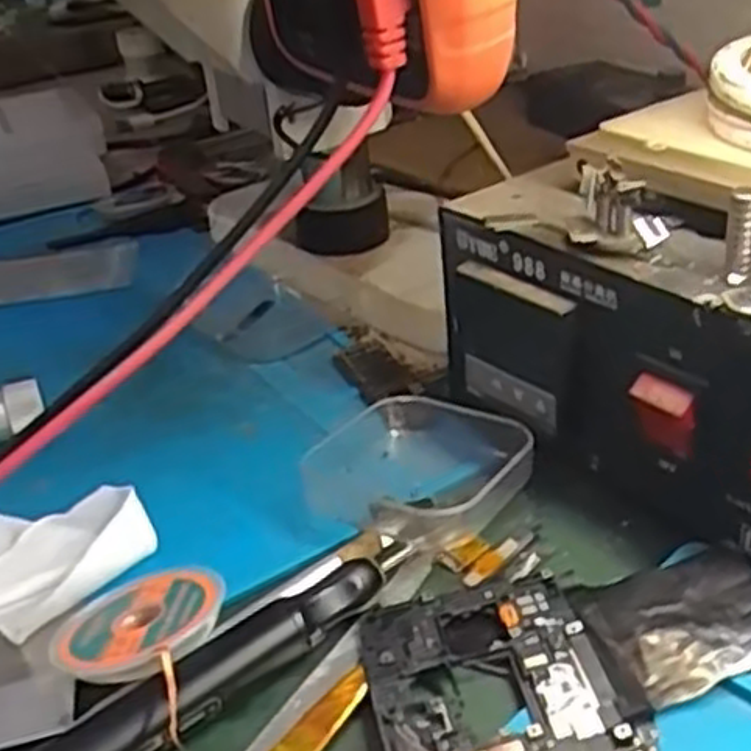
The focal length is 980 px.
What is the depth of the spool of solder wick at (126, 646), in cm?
26.6
